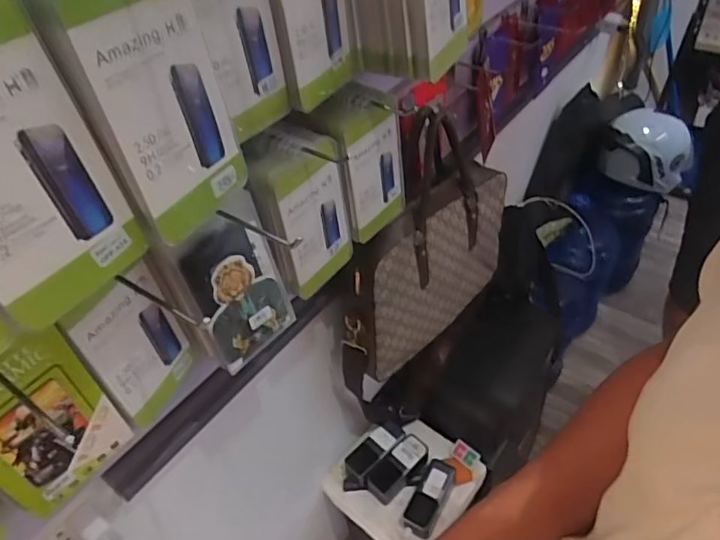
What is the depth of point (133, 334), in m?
0.459
